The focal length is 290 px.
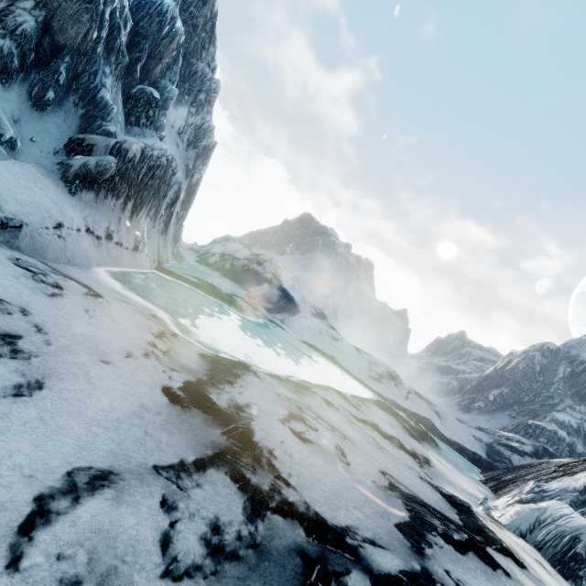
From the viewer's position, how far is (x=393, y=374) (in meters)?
35.4

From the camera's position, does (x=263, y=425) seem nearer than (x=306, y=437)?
Yes

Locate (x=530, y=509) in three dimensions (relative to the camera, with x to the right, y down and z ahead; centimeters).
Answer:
(850, 774, 1048)

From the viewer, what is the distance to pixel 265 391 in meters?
7.11

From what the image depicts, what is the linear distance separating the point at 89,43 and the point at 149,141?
4.01m

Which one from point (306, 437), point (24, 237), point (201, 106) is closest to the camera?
point (306, 437)

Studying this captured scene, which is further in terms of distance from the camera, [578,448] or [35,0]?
[578,448]

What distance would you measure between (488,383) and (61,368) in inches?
2551

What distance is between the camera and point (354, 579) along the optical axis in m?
3.07

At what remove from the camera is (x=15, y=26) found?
905 centimetres

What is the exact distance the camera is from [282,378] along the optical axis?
38.1 ft

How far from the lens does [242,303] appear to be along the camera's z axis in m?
26.2

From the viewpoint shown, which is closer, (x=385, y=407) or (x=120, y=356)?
(x=120, y=356)

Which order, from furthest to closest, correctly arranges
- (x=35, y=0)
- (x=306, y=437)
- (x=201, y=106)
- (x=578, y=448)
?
1. (x=578, y=448)
2. (x=201, y=106)
3. (x=35, y=0)
4. (x=306, y=437)

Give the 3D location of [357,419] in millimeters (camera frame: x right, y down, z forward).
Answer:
(2821, 5542, 12805)

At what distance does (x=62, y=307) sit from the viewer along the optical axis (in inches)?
222

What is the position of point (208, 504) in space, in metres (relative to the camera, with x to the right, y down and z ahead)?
(-0.93, 2.32, 3.20)

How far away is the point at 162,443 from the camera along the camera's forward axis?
385cm

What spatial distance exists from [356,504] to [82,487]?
365 cm

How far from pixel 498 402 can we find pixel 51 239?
60.5 metres

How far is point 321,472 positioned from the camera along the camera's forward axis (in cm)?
477

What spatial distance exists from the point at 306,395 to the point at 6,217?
31.3ft

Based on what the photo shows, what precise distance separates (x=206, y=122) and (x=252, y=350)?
23420mm
